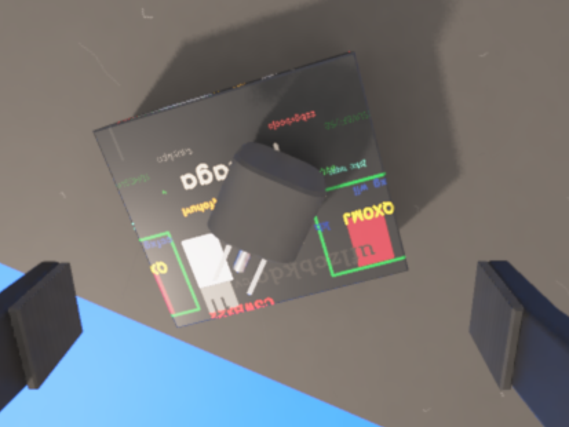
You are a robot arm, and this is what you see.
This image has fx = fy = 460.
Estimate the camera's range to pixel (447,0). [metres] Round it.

0.18 m

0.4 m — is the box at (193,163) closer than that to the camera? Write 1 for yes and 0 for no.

1

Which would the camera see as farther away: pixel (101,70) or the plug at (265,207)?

pixel (101,70)

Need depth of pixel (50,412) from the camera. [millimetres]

270 mm

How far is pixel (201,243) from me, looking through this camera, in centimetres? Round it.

19 cm

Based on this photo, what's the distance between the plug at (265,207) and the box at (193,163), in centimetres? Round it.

5 cm

